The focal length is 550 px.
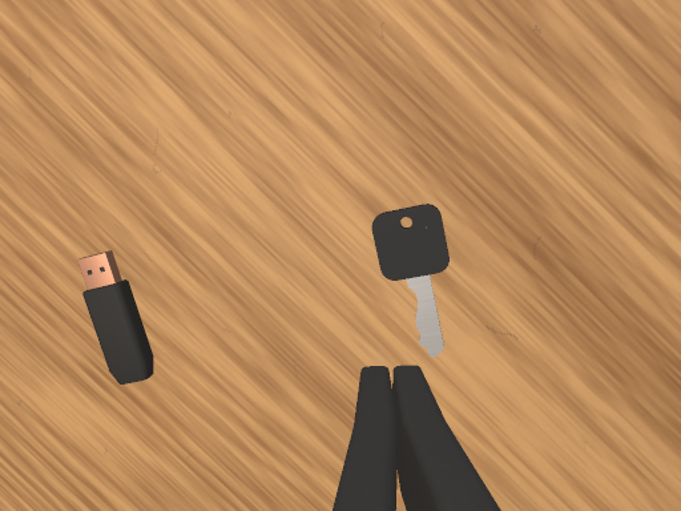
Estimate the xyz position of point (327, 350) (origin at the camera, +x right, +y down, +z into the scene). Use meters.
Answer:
(-0.005, 0.034, 0.198)

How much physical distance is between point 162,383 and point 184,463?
0.113 feet

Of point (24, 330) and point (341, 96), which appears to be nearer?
point (341, 96)

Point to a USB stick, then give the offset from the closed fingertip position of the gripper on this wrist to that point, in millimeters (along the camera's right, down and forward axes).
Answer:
(116, 320), offset (-92, -8, 84)

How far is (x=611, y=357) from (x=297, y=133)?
0.422ft

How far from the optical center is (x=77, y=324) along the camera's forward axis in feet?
0.698

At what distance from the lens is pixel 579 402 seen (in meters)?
0.187

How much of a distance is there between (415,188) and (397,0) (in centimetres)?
5.9

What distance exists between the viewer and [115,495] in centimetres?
22.7

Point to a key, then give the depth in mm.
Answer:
[415,261], 183 mm

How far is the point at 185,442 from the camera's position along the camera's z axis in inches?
8.50

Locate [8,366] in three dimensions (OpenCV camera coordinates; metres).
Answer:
(-0.135, 0.045, 0.222)

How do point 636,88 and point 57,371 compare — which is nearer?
point 636,88

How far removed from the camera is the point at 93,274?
0.200 m

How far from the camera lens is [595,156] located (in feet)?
0.559

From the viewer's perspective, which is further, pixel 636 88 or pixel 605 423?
pixel 605 423

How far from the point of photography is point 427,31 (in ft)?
0.561

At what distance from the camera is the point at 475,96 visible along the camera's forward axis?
0.566 ft
